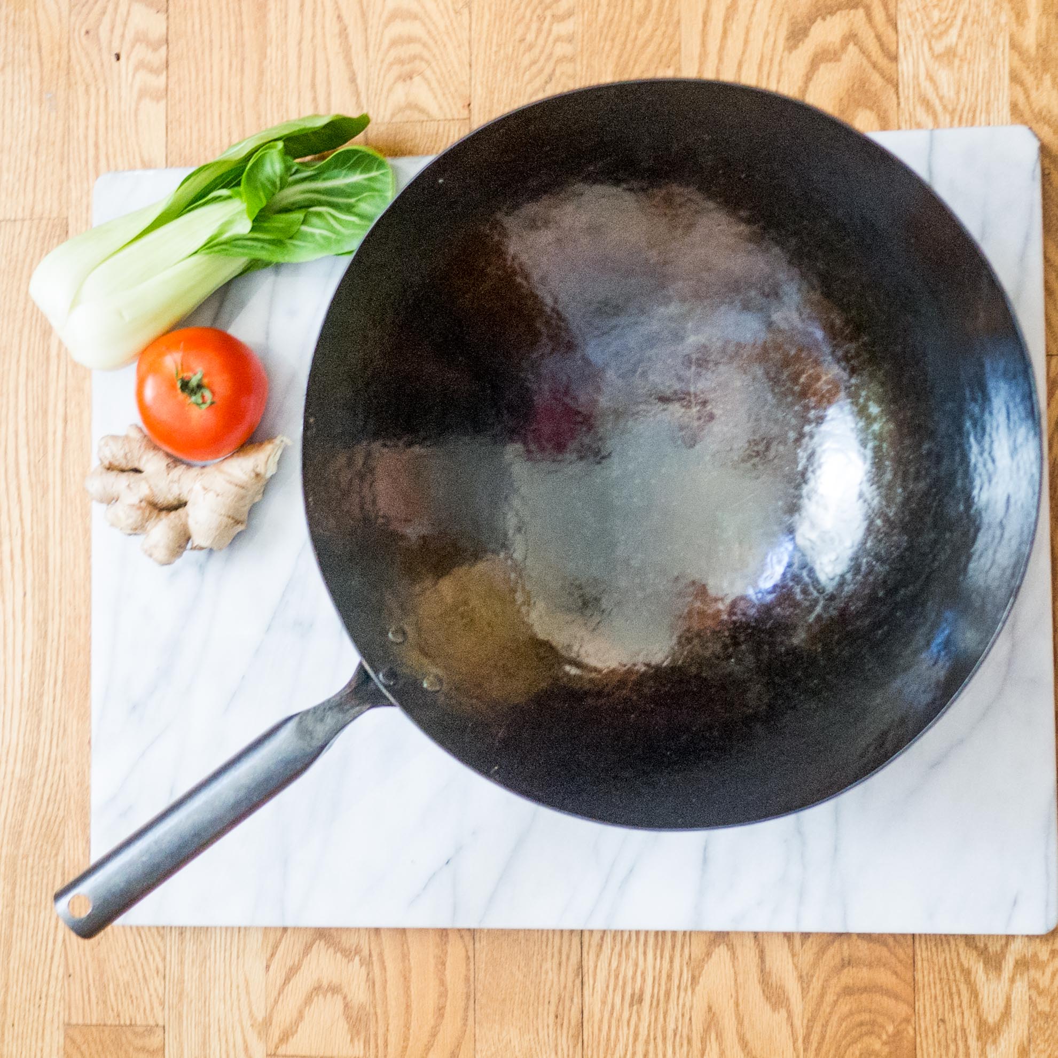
Width-wise, the wok located at (649, 465) comes in at 360 mm.
For the red tomato, the width is 67 mm.
Lengthwise, the vegetable on marble board located at (214, 235) comes in at around 191 mm.
